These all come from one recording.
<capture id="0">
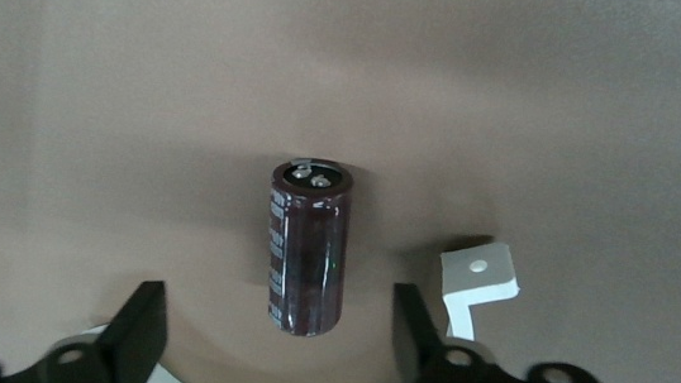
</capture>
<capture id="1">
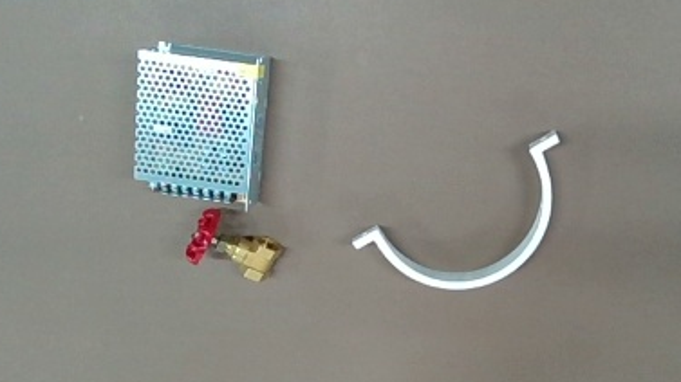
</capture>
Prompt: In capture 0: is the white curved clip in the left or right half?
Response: right

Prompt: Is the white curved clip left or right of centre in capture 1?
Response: right

